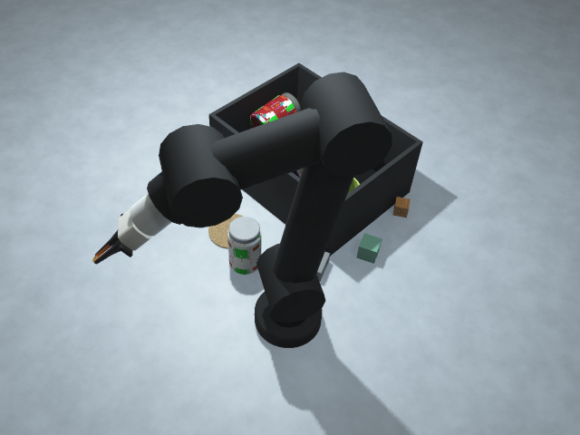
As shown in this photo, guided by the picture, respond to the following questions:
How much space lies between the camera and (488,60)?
6.480ft

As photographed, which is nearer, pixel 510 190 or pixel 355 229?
pixel 355 229

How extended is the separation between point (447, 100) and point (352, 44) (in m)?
0.363

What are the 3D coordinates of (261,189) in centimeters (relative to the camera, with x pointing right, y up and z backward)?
(-6.7, 6.5, -151.1)

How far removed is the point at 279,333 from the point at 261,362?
6.8 cm

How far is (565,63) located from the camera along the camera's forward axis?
6.493 feet

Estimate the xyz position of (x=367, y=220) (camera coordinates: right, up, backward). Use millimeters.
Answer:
(181, -7, -1502)

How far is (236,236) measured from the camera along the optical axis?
1329 millimetres

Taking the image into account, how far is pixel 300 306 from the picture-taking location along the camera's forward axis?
1210 millimetres

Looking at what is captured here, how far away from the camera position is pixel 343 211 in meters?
1.367

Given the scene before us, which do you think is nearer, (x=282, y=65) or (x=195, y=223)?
(x=195, y=223)

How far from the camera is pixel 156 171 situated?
1.611 meters

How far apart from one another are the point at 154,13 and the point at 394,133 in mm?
995

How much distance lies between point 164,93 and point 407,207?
766 mm

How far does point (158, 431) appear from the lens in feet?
3.875

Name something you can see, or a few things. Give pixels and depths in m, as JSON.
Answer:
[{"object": "jar", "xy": [244, 245], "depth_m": 1.336}]

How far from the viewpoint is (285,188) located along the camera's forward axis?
142.9cm

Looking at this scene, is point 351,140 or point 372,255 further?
point 372,255
